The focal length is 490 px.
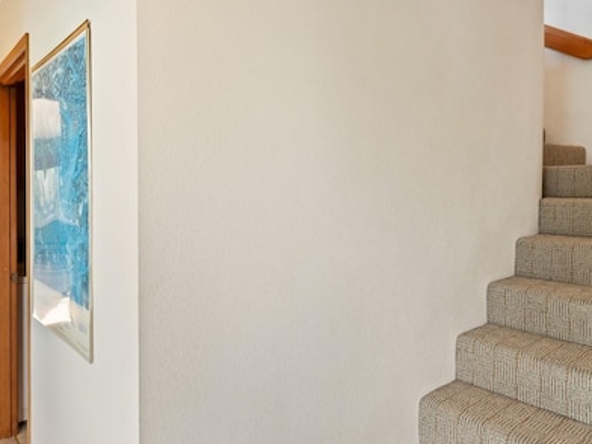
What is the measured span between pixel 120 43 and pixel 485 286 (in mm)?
1634

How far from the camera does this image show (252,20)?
119 centimetres

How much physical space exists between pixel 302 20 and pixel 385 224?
66 cm

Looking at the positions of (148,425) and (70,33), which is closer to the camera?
(148,425)

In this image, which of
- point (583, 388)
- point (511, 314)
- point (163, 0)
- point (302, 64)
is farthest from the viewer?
point (511, 314)

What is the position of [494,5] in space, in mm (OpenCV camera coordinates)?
(787, -873, 2086)

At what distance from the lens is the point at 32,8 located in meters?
1.72

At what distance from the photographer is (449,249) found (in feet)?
6.07

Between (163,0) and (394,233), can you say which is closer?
(163,0)

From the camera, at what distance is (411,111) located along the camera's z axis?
65.5 inches

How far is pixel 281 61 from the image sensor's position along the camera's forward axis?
1252mm

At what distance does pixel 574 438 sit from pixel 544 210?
1.17 metres

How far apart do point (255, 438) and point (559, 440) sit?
879 millimetres

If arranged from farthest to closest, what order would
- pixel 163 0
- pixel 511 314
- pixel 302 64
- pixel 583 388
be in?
pixel 511 314, pixel 583 388, pixel 302 64, pixel 163 0

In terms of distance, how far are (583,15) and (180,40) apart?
341 cm

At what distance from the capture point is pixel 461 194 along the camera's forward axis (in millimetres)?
1896

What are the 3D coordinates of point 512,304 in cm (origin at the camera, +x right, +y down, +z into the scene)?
(81, 31, 197)

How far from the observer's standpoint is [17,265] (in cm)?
252

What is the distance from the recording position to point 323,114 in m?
1.36

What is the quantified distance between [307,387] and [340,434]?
222 millimetres

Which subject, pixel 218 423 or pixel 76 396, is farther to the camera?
pixel 76 396

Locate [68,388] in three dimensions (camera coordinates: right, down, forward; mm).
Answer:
(-718, 527, 1471)

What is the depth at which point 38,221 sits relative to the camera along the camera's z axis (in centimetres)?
170
